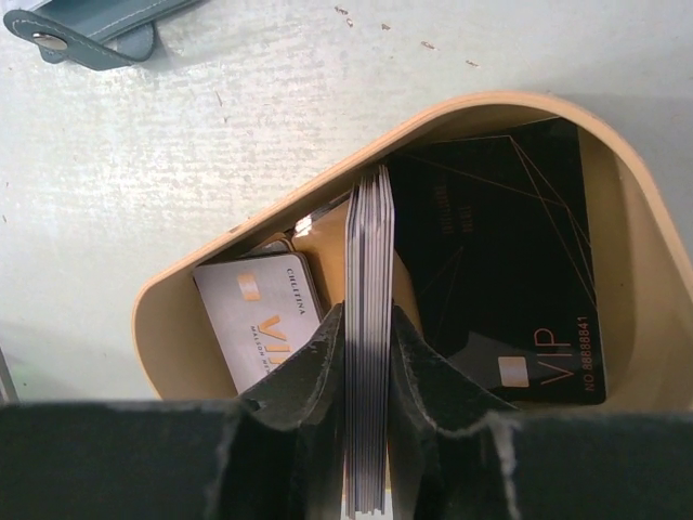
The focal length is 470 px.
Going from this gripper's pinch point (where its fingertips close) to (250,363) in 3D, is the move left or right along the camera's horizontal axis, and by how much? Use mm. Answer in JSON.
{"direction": "left", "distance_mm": 46}

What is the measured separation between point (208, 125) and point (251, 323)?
0.267 ft

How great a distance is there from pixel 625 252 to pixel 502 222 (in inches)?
1.36

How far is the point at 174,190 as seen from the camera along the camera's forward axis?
212 mm

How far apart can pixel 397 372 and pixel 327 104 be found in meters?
0.11

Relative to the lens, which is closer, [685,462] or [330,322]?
[685,462]

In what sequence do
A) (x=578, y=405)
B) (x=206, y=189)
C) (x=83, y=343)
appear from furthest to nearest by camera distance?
(x=83, y=343)
(x=206, y=189)
(x=578, y=405)

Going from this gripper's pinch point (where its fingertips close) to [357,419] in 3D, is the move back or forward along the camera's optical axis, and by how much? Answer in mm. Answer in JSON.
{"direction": "back", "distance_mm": 35}

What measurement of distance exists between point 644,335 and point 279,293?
0.387 ft

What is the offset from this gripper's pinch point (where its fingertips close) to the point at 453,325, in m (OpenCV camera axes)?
(0.027, 0.004, -0.003)

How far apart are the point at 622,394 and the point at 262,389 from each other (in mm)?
104

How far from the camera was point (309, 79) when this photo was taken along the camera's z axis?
16.4 cm

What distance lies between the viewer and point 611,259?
0.419 ft

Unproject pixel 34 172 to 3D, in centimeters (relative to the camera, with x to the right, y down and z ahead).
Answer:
(-16.6, -4.6, 25.6)

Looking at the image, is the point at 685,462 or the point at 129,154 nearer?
the point at 685,462

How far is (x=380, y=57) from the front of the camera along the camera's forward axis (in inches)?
5.89

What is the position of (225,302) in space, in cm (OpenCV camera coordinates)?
(-4.8, 1.7, 18.8)

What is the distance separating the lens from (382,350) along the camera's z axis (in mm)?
117

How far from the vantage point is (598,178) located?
4.82 inches

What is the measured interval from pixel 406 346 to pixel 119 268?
19.6cm

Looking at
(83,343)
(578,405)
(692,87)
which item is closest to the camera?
(692,87)

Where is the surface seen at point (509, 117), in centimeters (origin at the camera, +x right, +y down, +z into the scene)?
(4.2, -3.7, 11.7)

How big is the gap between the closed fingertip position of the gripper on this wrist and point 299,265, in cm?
3.1

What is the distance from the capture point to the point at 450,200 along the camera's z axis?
0.14 meters

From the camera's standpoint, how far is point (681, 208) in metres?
0.12

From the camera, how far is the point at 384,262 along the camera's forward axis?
4.86 inches

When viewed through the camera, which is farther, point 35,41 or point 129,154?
point 129,154
